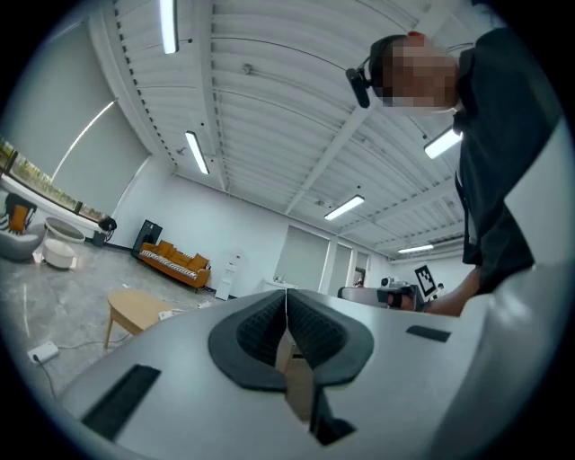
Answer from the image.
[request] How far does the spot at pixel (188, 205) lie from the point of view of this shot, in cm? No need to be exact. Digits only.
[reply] 343
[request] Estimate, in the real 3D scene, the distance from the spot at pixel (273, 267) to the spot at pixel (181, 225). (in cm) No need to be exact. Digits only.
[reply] 285
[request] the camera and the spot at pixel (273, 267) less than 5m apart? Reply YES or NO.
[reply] YES.
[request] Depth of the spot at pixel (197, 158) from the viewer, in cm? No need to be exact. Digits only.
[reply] 225
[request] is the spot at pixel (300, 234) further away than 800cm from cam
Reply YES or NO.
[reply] NO.
